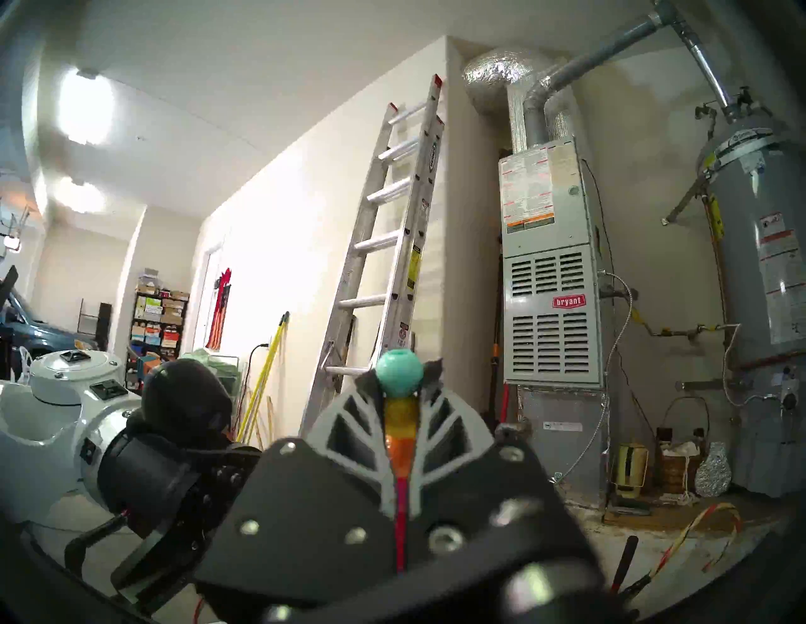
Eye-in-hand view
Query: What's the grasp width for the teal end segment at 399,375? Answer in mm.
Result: around 15 millimeters
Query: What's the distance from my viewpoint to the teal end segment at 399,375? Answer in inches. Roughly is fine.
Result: around 4 inches
